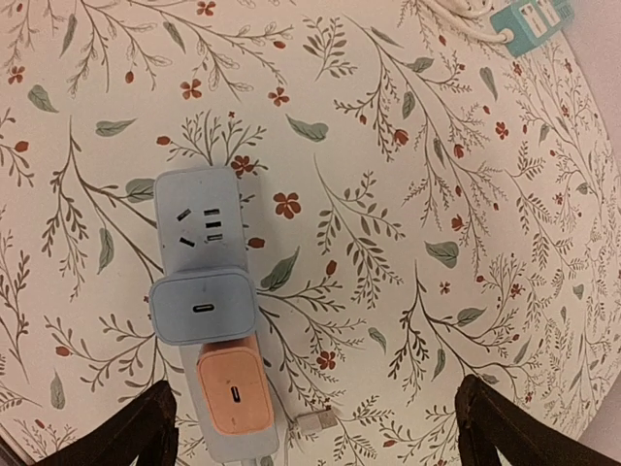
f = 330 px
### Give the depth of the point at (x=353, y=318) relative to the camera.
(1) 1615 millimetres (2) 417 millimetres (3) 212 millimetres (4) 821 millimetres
(3)

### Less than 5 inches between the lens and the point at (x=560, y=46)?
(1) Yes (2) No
(2)

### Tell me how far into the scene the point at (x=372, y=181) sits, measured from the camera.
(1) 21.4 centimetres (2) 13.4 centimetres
(1)

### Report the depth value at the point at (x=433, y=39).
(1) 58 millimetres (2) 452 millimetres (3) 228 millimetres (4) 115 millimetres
(3)

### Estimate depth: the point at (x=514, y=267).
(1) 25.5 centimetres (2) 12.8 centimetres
(1)

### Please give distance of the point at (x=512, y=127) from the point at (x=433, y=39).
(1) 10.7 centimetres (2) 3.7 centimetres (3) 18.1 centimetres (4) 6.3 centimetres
(1)

